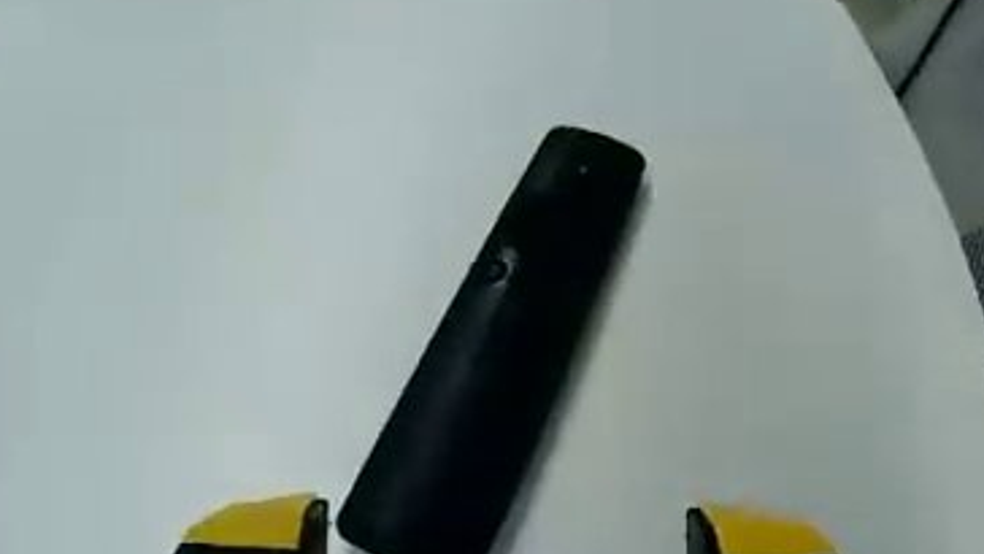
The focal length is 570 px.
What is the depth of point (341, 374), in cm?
15.9
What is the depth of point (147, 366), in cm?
15.4
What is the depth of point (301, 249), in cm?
18.4
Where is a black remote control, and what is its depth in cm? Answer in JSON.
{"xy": [425, 506], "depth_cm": 12.4}
